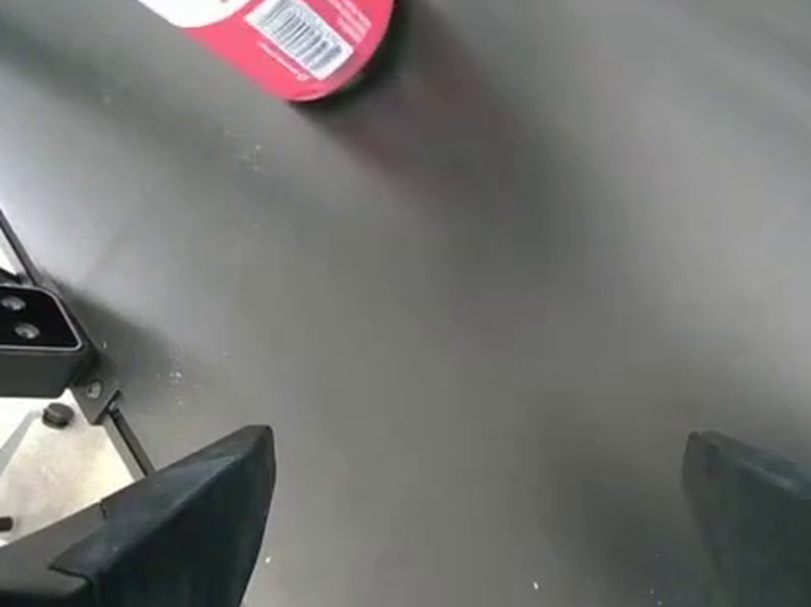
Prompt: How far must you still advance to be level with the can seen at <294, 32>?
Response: 5.0in.

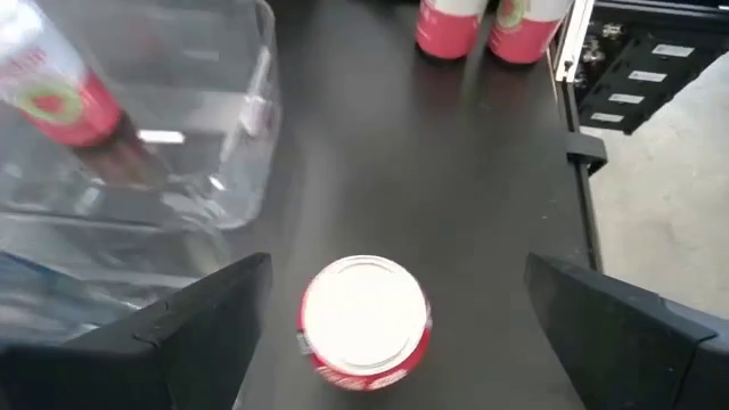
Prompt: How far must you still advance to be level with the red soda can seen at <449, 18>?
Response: 12.2in.

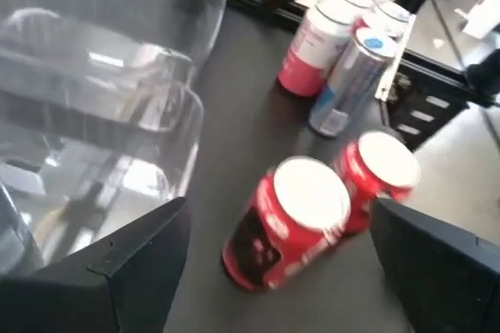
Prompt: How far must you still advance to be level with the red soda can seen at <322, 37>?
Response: 12.9in.

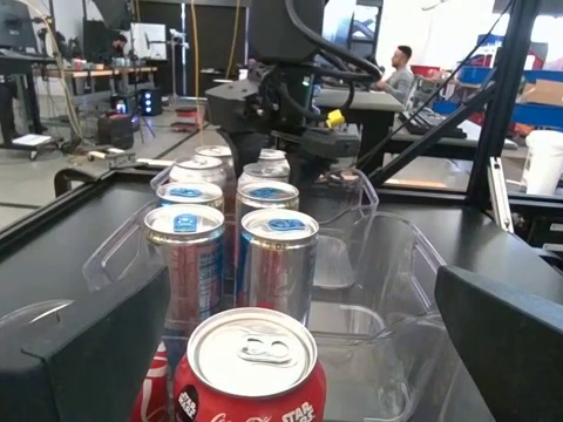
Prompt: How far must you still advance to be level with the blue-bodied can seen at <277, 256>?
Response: 4.5in.

